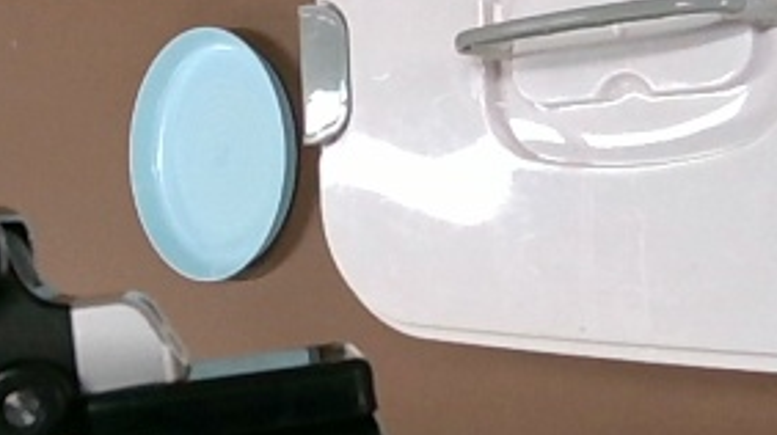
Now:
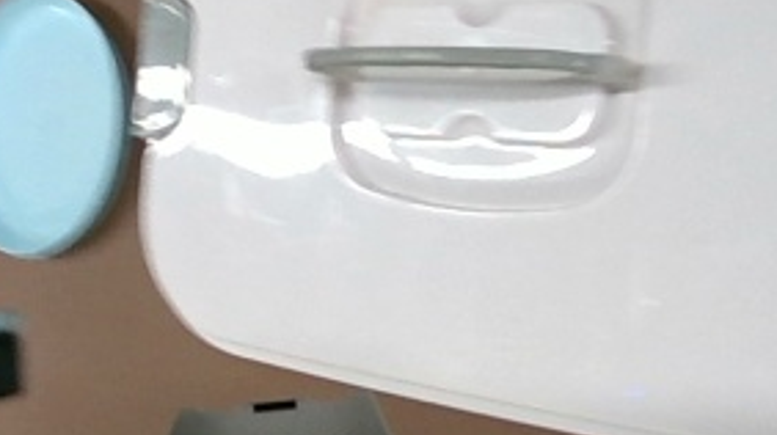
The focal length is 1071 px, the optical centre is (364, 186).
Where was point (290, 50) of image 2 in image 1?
[442, 39]
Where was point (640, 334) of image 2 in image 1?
out of view
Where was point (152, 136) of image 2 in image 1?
[323, 142]
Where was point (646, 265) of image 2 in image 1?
out of view
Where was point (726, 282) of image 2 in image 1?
out of view
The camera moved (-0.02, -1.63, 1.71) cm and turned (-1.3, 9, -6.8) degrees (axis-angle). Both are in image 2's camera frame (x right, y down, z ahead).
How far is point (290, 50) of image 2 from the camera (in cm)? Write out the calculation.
In image 1: (442, 39)
Lens distortion: small
With the camera's turn undone = (442, 39) rotated by (1.3, -9, 6.8) degrees = (292, 15)
Disparity in y = 15 − 50 = -35 px
Pixels from centre = 15 − 186 = -171 px
Depth = (focal length × move down − pixels from centre × move ahead) ÷ disparity = (1071 × (-1.63) − (-171) × 1.71) ÷ (-35) = (-1745.73 − (-292.41)) ÷ (-35) = -1453.32 ÷ (-35) = 41.5 cm
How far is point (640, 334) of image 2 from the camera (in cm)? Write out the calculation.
In image 1: out of view, so can't triangulate
Estimated depth ≈ 33.8 cm
